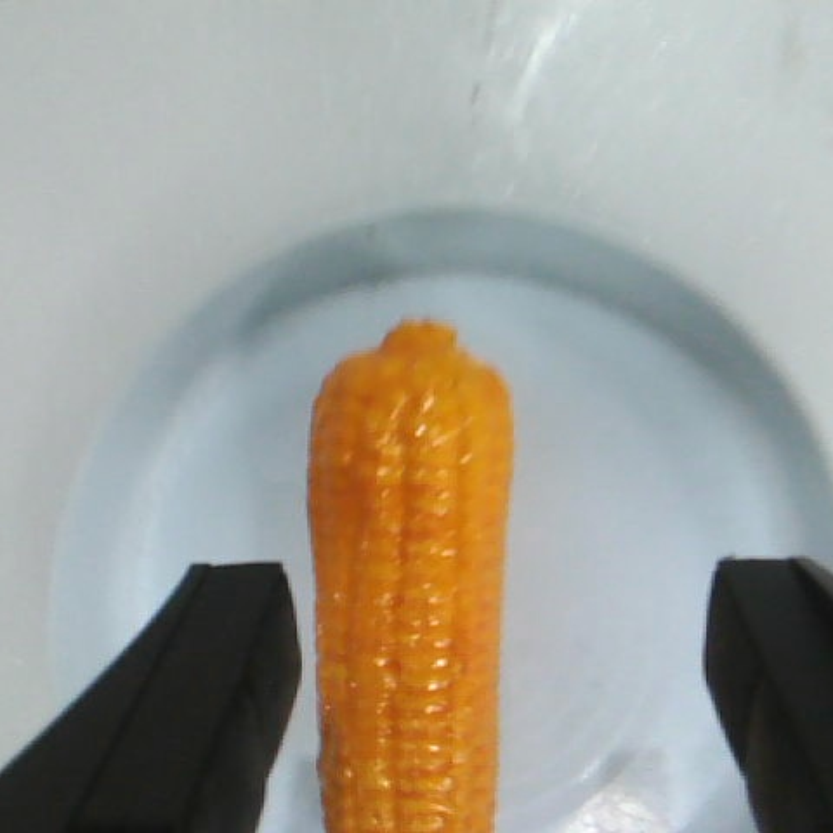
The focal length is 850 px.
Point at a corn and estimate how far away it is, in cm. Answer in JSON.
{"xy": [410, 455], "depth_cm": 16.5}
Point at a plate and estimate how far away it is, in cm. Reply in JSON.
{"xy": [669, 455], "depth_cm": 20.9}
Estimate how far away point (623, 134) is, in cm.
21.0
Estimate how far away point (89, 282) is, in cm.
21.4
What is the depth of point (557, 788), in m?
0.209
